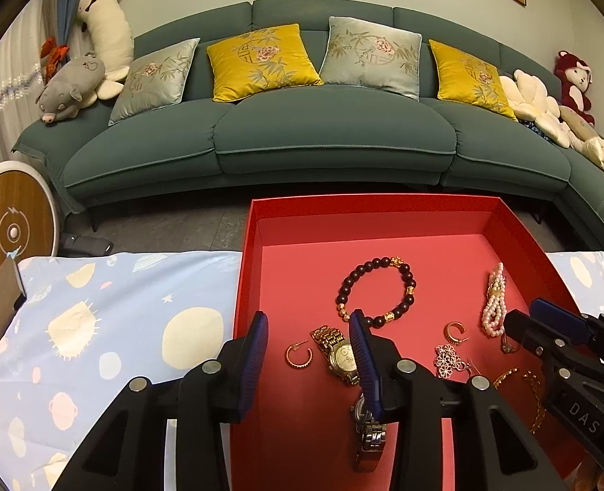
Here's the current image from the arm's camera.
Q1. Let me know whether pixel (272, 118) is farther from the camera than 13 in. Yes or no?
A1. Yes.

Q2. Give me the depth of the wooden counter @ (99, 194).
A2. I can't answer that: there isn't a wooden counter in the photo.

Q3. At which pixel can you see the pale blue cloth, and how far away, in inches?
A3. (103, 316), 6.6 in

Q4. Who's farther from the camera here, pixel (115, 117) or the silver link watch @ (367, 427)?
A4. Pixel (115, 117) is more distant.

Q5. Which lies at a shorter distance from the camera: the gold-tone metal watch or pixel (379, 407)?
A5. Pixel (379, 407), I think.

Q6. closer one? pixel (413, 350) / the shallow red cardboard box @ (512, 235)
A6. The closer one is pixel (413, 350).

